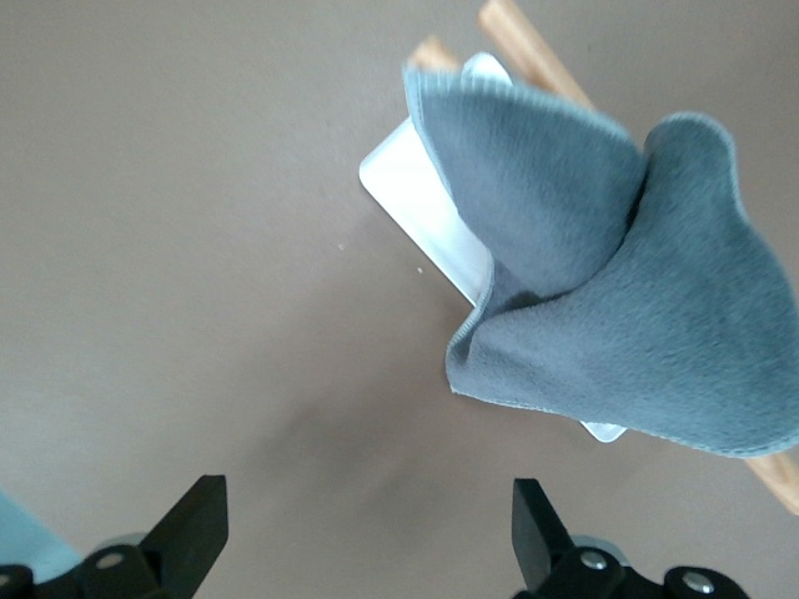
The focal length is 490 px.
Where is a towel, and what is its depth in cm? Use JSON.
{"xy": [599, 287], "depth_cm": 16.9}
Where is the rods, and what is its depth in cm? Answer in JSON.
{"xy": [523, 44], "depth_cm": 18.8}
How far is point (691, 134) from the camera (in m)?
0.150
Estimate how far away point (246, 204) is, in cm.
28.6
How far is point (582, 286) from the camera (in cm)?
17.3
